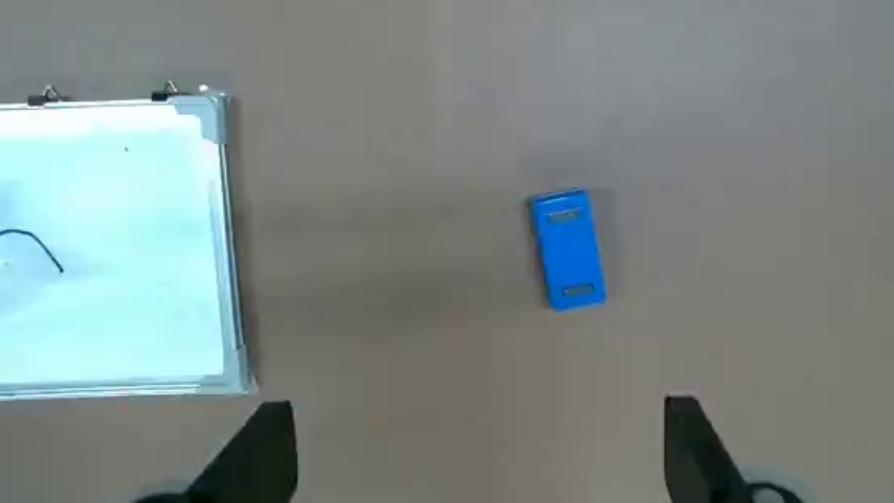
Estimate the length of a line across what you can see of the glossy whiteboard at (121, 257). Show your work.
Real size ~ 29.3 cm
Edge pixels: (118, 103), (125, 394)
Size in the image = sqrt((125 - 118)**2 + (394 - 103)**2) = 291 px
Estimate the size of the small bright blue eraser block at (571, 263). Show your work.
Real size ~ 10.9 cm
Edge pixels: (557, 193), (580, 306)
Size in the image = sqrt((580 - 557)**2 + (306 - 193)**2) = 115 px
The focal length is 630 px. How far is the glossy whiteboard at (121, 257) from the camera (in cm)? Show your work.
Depth = focal length * real size / size in the image = 630 * 29.3 / 291 = 63.4 cm
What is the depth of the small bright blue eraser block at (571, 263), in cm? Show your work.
Depth = focal length * real size / size in the image = 630 * 10.9 / 115 = 59.7 cm
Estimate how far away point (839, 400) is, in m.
0.633
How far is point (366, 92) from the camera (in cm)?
60.1
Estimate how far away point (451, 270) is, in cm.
62.0
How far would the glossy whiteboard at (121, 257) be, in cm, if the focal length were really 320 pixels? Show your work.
Depth = focal length * real size / size in the image = 320 * 29.3 / 291 = 32.2 cm
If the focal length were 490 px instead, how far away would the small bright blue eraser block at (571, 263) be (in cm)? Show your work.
Depth = focal length * real size / size in the image = 490 * 10.9 / 115 = 46.4 cm
